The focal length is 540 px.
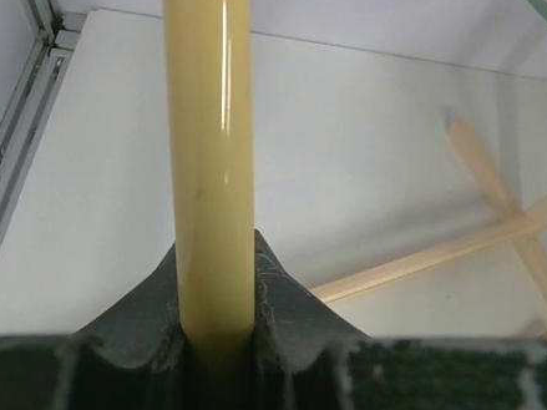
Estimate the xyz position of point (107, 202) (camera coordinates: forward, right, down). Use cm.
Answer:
(54.9, -17.4, -0.3)

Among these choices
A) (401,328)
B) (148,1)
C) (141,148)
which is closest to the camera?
(401,328)

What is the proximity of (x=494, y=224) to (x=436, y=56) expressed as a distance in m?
0.219

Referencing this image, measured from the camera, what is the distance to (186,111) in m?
0.075

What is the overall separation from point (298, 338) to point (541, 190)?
0.610 m

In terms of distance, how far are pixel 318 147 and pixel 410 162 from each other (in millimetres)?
103

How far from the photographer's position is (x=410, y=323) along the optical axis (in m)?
0.536

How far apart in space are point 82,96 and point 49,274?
210mm

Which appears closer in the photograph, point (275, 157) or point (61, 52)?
point (275, 157)

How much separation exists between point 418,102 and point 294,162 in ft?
0.562

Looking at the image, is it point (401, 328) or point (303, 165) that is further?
point (303, 165)

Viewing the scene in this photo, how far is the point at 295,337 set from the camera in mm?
77

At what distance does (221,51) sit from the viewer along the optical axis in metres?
0.073

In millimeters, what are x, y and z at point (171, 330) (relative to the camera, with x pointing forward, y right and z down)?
(81, -16, 19)

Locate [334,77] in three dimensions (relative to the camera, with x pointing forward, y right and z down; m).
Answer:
(0.640, 0.071, -0.152)

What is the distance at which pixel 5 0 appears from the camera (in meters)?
0.560

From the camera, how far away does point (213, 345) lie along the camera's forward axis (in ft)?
0.275

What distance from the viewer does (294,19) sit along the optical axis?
62.8cm

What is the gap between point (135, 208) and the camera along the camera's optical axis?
21.65 inches

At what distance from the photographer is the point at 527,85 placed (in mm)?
670

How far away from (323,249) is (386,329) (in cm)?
9.7

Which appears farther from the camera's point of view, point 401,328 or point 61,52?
point 61,52

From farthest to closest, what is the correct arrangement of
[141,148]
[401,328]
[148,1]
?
1. [148,1]
2. [141,148]
3. [401,328]
